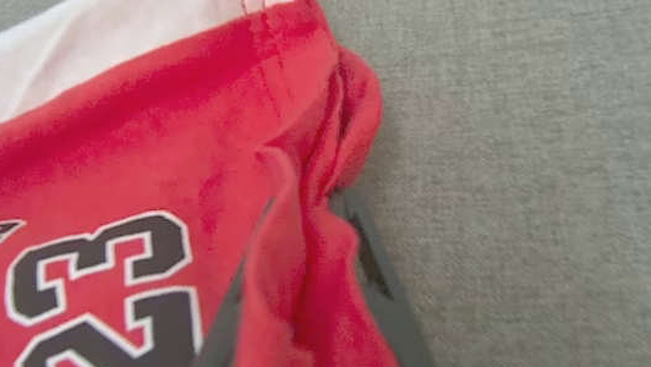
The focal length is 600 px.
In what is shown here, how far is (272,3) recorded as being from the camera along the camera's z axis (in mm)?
153

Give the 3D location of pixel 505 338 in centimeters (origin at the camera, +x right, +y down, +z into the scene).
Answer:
(3.3, 2.9, 11.0)

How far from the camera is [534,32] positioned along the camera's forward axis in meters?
0.151

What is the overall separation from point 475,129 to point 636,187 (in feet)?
0.119

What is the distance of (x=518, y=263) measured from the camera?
0.383 feet

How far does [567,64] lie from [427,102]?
1.35 inches

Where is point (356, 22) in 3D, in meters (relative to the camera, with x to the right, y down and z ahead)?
(0.009, -0.046, 0.169)

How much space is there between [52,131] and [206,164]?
38 millimetres

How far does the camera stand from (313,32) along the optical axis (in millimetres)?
152

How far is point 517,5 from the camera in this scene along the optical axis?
15.8cm

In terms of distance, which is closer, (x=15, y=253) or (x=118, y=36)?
(x=15, y=253)

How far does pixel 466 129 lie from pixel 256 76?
0.171 ft

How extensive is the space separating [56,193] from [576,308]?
0.363 feet

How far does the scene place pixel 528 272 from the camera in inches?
4.55

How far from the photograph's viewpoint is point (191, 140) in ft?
0.447

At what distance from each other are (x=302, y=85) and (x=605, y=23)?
77 mm

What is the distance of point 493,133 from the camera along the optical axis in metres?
0.135

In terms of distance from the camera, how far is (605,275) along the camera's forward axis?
0.111 meters

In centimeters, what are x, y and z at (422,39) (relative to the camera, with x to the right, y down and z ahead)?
(2.6, -3.8, 15.9)
